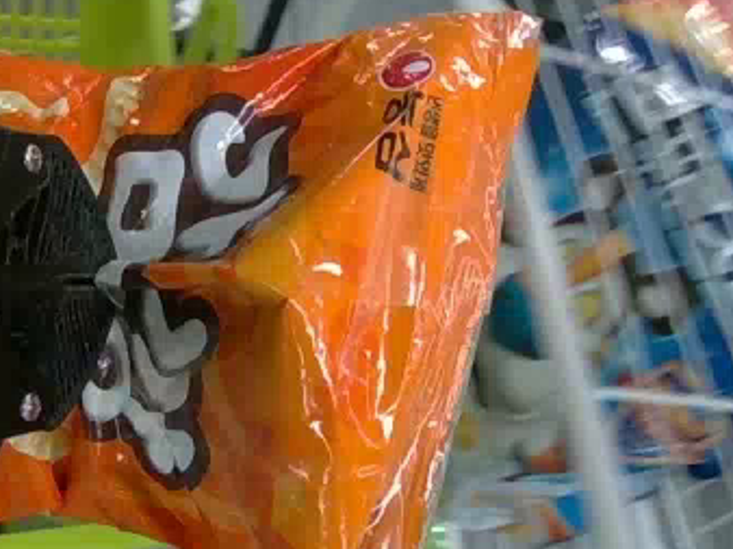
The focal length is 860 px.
Pixel 614,59 vs pixel 705,291: is the first one farther from the camera?
Yes.
What's the as-the-crow-flies distance from pixel 695,465 to pixel 521,413, in millimetres?
The distance is about 95 millimetres.
Compute the depth of pixel 521,413 in camera coordinates. Answer in millimetres.
About 454 millimetres.
From the camera, how far is pixel 577,185, in millimetres?
It's about 463 millimetres away.
Estimate depth: pixel 558,137. Answer in millimetres.
Around 476 millimetres.
How far from the camera would you say pixel 671,289 is, in millimetres?
About 408 millimetres.
